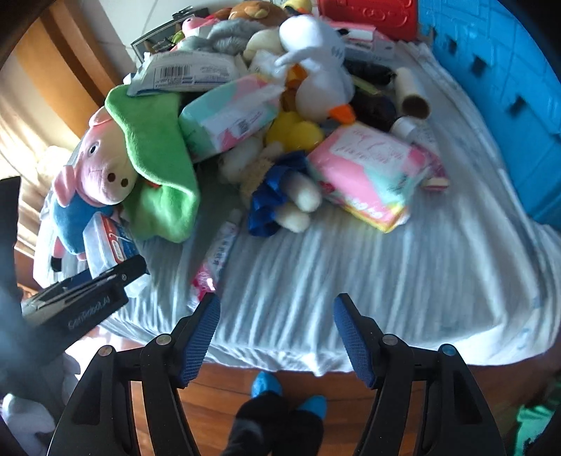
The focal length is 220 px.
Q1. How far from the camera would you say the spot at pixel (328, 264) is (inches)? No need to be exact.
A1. 6 inches

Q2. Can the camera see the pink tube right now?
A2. Yes

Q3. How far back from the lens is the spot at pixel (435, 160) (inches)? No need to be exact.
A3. 6 inches

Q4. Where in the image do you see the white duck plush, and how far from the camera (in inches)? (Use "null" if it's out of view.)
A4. (316, 70), 6 inches

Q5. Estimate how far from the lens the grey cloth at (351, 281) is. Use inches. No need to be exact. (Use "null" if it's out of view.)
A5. 6 inches

